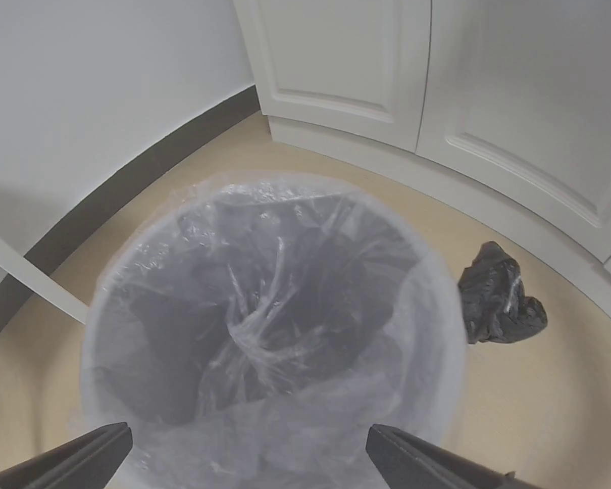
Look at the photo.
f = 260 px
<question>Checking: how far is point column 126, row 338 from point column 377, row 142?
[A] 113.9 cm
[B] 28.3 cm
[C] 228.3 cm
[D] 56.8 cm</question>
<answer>D</answer>
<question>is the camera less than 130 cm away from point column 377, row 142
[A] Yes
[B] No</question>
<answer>A</answer>
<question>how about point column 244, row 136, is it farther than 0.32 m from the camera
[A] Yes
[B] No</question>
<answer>A</answer>
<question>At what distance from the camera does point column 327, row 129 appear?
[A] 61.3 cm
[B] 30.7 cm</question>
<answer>A</answer>
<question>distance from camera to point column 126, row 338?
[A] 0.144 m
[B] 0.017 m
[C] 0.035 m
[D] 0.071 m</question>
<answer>A</answer>
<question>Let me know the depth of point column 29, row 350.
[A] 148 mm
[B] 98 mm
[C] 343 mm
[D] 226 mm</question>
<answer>C</answer>
